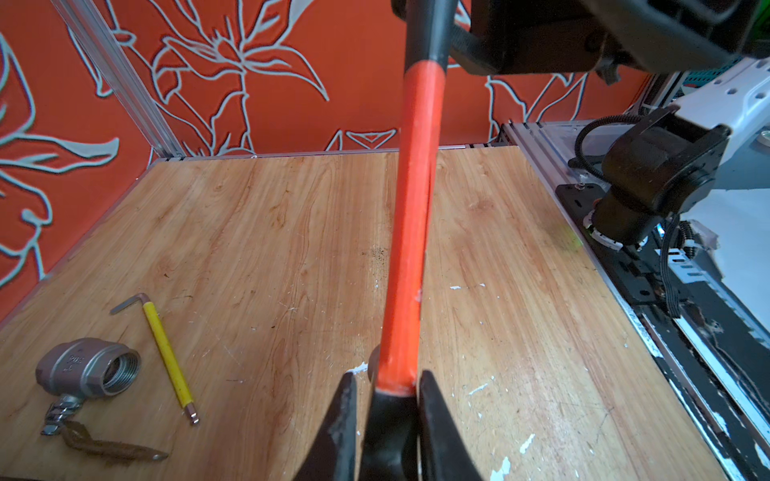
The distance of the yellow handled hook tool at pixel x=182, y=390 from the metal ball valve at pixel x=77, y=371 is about 8.3 centimeters.
